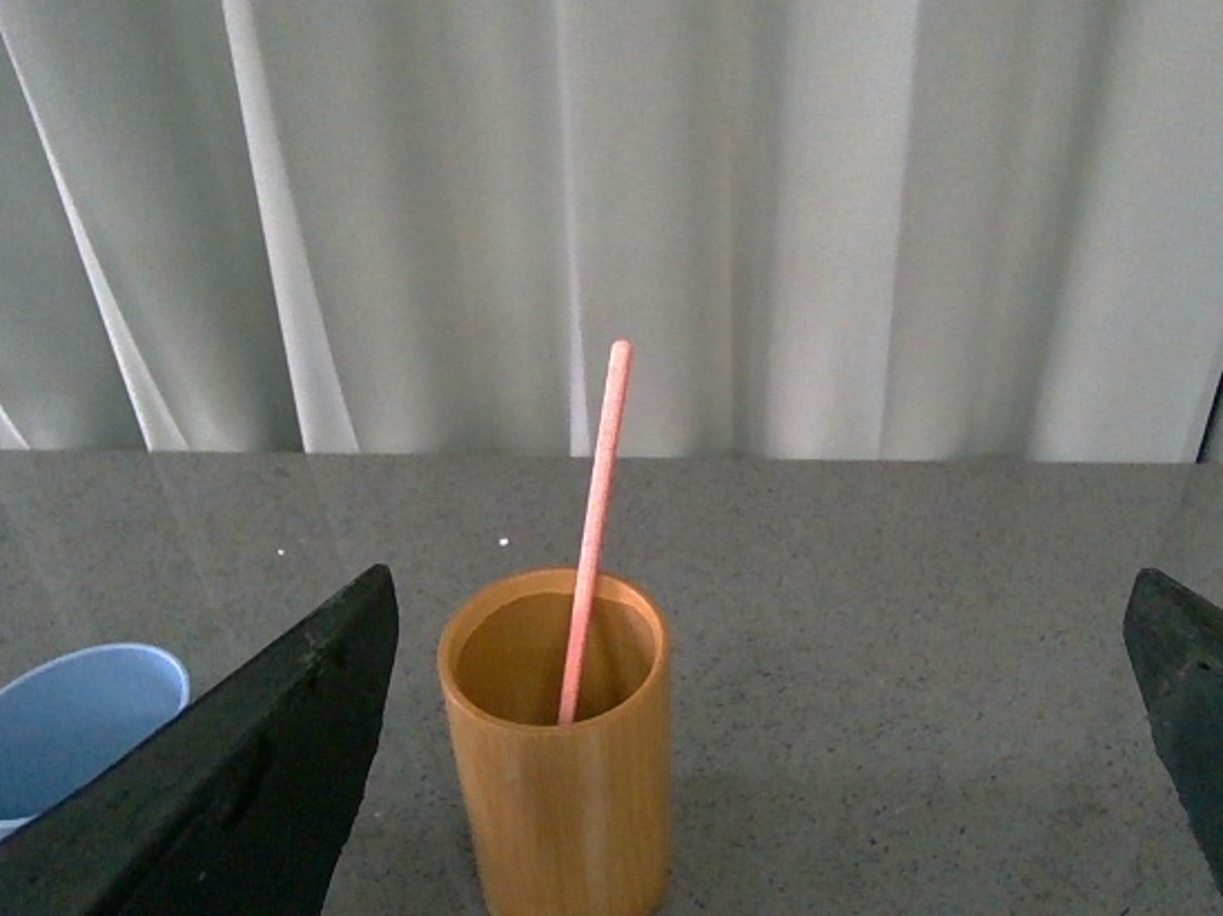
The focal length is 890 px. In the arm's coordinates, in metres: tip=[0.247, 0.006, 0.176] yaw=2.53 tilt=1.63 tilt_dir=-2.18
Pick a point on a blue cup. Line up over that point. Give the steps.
Blue cup: at (59, 725)
Going straight down, the gripper lands: below the image
Gap right in the image ≈ -0.250 m
Gap up in the image ≈ 0.164 m
Image right, in the arm's axes = (cos(yaw), sin(yaw)) = (cos(2.53), sin(2.53)) = (-0.819, 0.574)
Image up, in the arm's axes = (-sin(yaw), cos(yaw)) = (-0.574, -0.819)
Move = gap right · image right + gap up · image up = -0.250 · (-0.819, 0.574) + 0.164 · (-0.574, -0.819) = (0.111, -0.278) m
New position = tip + move = (0.247, 0.006) + (0.111, -0.278) = (0.358, -0.272) m
Length of the move = √(0.111² + (-0.278)²) = 0.299 m
Lined up already (within 0.02 m)? 0.299 ≥ 0.02, so no
